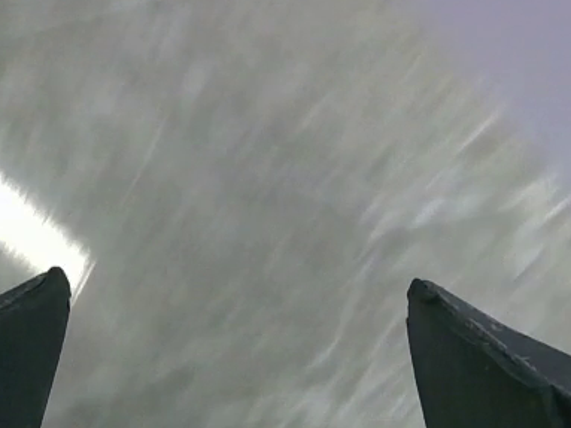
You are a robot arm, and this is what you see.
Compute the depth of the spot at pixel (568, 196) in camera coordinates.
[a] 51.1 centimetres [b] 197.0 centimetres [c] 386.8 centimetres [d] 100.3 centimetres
[a] 51.1 centimetres
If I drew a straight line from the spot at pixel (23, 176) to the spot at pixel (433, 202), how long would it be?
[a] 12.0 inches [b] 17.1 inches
[a] 12.0 inches
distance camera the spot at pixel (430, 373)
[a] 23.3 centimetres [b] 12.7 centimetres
[b] 12.7 centimetres
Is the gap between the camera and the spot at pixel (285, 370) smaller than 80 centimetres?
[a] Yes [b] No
[a] Yes
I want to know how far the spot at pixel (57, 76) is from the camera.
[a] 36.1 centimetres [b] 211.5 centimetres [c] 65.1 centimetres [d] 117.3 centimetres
[a] 36.1 centimetres
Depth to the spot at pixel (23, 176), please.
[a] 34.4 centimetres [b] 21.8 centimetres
[a] 34.4 centimetres
